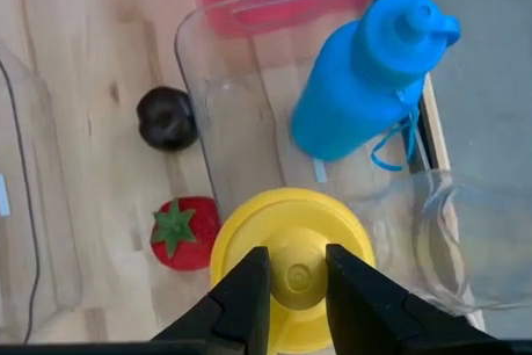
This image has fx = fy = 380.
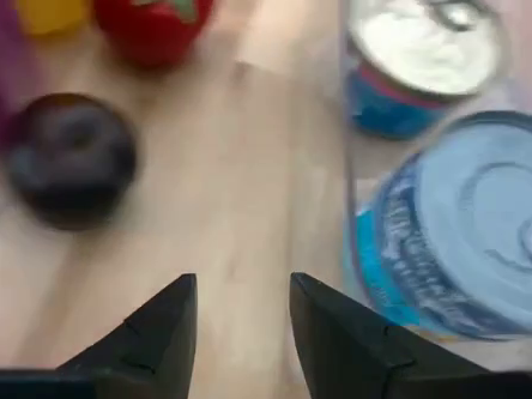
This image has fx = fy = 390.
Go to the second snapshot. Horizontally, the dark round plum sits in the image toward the left.
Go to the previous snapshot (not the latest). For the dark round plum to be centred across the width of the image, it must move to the right.
